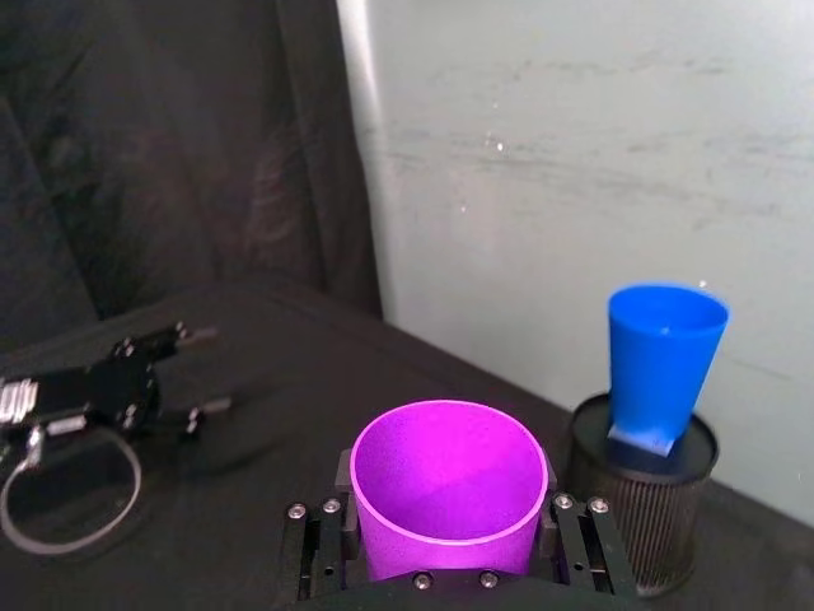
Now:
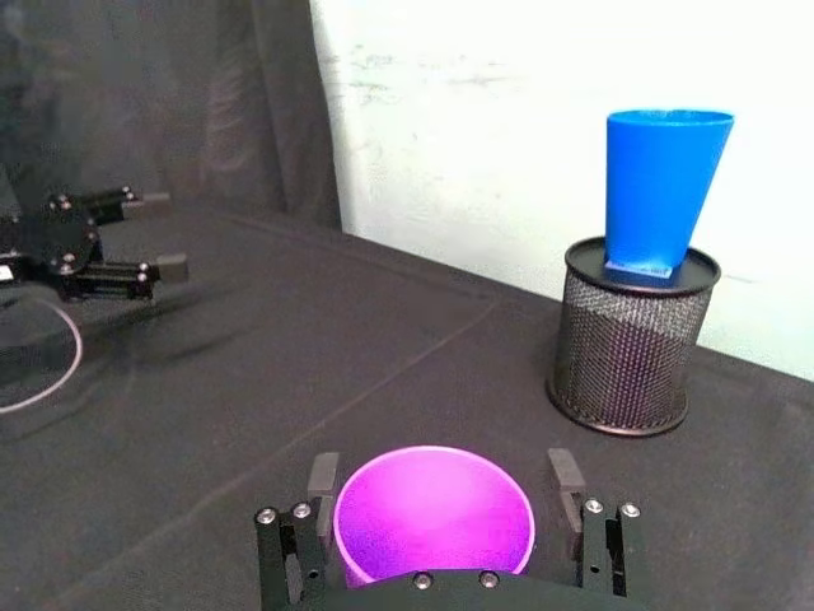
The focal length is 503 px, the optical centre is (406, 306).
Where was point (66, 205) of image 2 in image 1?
[130, 349]
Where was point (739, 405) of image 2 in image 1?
[747, 560]
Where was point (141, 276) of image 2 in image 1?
[191, 427]
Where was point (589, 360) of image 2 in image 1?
hidden
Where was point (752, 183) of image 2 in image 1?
[780, 286]
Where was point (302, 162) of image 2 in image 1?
[340, 230]
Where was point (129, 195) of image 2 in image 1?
[182, 333]
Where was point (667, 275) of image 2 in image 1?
[666, 451]
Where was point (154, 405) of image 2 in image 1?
[202, 527]
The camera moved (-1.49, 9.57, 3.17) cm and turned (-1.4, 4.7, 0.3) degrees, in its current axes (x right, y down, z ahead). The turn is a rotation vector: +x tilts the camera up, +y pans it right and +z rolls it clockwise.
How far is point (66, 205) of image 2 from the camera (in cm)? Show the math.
In image 1: (130, 349)
Lens distortion: small
Without the rotation = (130, 349) rotated by (1.4, -4.7, -0.3) degrees = (74, 340)
Disparity in y = 340 - 205 = 135 px
Pixels from centre = 340 - 306 = 34 px
Depth = (focal length · move down - pixels from centre · move ahead) / disparity = (503 · 9.57 - 34 · 3.17) / 135 = (4813.71 - 107.78) / 135 = 4705.93 / 135 = 34.9 cm
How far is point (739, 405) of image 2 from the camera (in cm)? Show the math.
In image 1: (747, 560)
Lens distortion: small
Without the rotation = (747, 560) rotated by (1.4, -4.7, -0.3) degrees = (688, 531)
Disparity in y = 531 - 405 = 126 px
Pixels from centre = 531 - 306 = 225 px
Depth = (focal length · move down - pixels from centre · move ahead) / disparity = (503 · 9.57 - 225 · 3.17) / 126 = (4813.71 - 713.25) / 126 = 4100.46 / 126 = 32.5 cm
